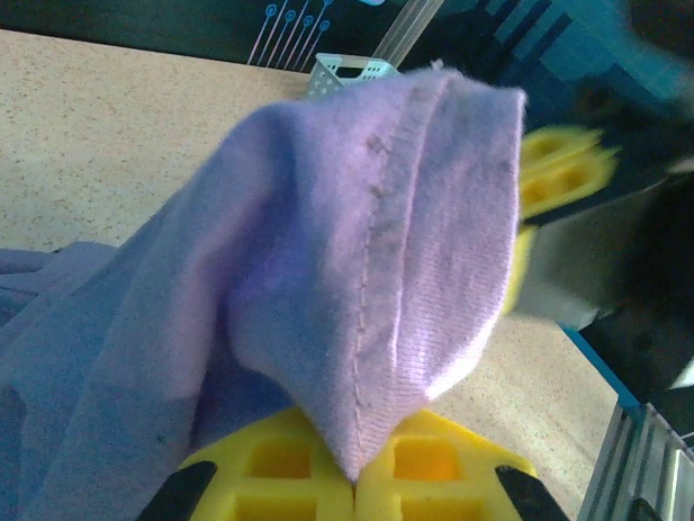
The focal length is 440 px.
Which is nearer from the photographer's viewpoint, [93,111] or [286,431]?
[286,431]

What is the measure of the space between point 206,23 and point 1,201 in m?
0.361

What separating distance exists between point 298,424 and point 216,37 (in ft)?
2.046

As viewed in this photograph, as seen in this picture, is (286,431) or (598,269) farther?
(598,269)

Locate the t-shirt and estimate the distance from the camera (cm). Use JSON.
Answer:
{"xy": [371, 268], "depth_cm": 6.2}

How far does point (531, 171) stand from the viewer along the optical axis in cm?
13.9

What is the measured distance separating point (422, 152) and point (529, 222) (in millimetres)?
71

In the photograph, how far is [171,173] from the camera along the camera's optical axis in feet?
1.399

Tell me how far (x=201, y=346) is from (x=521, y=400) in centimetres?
50.0

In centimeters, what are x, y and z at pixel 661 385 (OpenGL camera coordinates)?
(10.3, -4.1, -14.1)

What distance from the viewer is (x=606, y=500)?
1.569 feet

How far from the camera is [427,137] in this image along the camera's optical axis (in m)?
0.069

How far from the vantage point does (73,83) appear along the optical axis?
42.8 centimetres

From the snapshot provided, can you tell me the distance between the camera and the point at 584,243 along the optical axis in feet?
0.413

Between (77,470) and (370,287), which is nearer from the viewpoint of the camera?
(370,287)

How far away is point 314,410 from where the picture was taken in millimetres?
62

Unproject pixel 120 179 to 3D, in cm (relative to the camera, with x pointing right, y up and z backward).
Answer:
(-20.2, 7.2, -38.8)

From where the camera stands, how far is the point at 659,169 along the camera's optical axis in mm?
120
